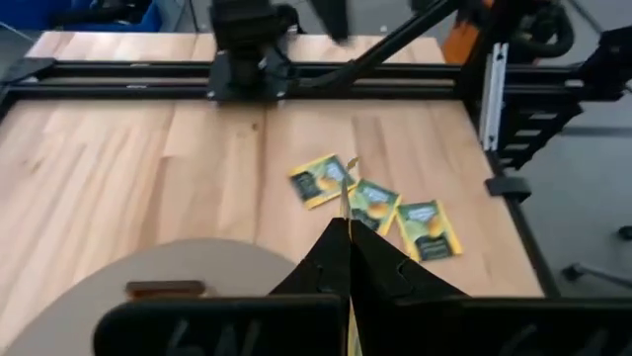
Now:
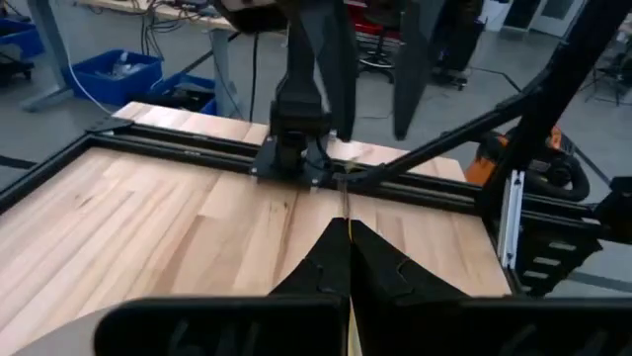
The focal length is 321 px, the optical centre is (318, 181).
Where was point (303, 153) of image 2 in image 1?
[261, 64]
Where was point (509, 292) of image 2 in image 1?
[490, 175]
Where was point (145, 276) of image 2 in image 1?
[126, 232]
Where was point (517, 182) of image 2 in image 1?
[500, 57]
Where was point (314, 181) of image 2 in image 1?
[280, 94]
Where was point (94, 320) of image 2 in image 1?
[88, 286]
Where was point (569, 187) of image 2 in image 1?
[553, 40]
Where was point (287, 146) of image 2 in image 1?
[241, 60]
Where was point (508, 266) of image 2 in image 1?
[490, 148]
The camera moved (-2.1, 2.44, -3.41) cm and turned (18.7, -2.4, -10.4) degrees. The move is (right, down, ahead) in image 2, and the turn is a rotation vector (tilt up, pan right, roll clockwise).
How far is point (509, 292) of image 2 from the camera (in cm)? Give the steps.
Same point in image 1: (490, 175)
Lens distortion: small
With the camera's turn undone = (490, 175) rotated by (-18.7, 2.4, 10.4) degrees = (508, 320)
Parallax in y = 320 − 292 = 28 px
Pixels from centre = 320 − 181 = 139 px
Depth = (focal length × move down − pixels from centre × move ahead) ÷ parallax = (321 × 2.44 − 139 × (-3.41)) ÷ 28 = (783.24 − (-473.99)) ÷ 28 = 1257.23 ÷ 28 = 44.9 cm
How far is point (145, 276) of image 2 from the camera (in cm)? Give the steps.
Same point in image 1: (126, 232)
Lens distortion: small
With the camera's turn undone = (126, 232) rotated by (-18.7, 2.4, 10.4) degrees = (111, 307)
Parallax in x = 111 − 145 = -34 px
Pixels from centre = 111 − 318 = -207 px
Depth = (focal length × move right − pixels from centre × move ahead) ÷ parallax = (321 × (-2.1) − (-207) × (-3.41)) ÷ (-34) = (-674.1 − 705.87) ÷ (-34) = -1379.97 ÷ (-34) = 40.6 cm
